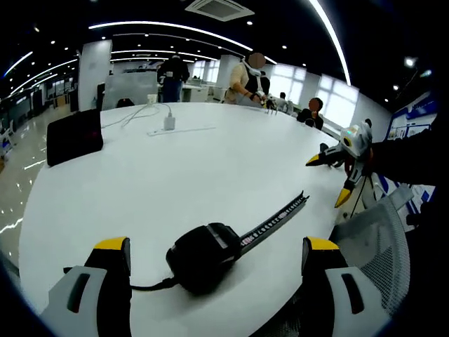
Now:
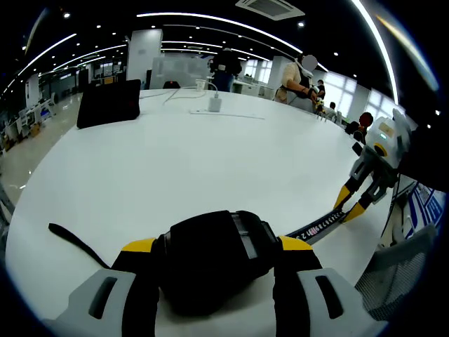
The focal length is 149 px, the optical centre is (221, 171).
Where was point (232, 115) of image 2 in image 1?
[187, 130]
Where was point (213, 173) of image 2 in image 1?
[183, 192]
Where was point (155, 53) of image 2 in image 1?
[105, 66]
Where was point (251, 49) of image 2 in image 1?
[199, 51]
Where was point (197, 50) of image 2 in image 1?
[145, 57]
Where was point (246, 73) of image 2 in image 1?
[194, 75]
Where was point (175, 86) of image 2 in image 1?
[128, 104]
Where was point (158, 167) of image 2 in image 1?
[137, 197]
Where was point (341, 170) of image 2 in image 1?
[293, 163]
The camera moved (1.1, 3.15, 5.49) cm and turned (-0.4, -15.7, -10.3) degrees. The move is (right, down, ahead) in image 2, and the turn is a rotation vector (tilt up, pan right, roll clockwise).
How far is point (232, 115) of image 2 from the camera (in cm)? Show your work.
Match in image 1: (187, 130)
Lens distortion: small
With the camera's turn undone = (187, 130) rotated by (0.4, 15.7, 10.3) degrees = (236, 128)
Shift in y = 128 − 115 = 13 px
Pixels from centre = 128 − 171 = -43 px
Depth = (focal length × move down − pixels from centre × move ahead) ÷ shift = (149 × 3.15 − (-43) × 5.49) ÷ 13 = (469.35 − (-236.07)) ÷ 13 = 705.42 ÷ 13 = 54.3 cm
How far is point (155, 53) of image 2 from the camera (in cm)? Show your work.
Match in image 1: (105, 66)
Lens distortion: too large to triangulate
Estimated depth ≈ 328.8 cm
